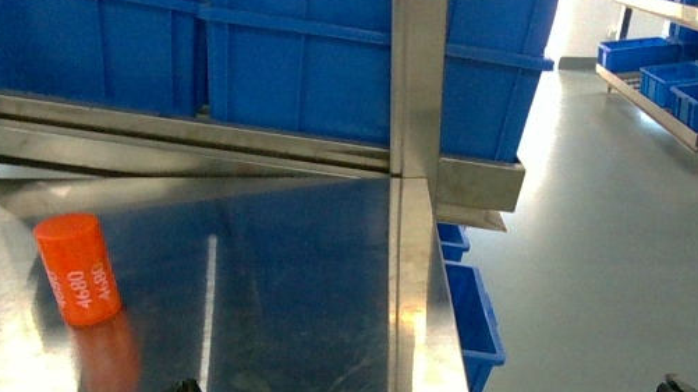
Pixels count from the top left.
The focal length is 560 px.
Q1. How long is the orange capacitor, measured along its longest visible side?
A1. 9.3 cm

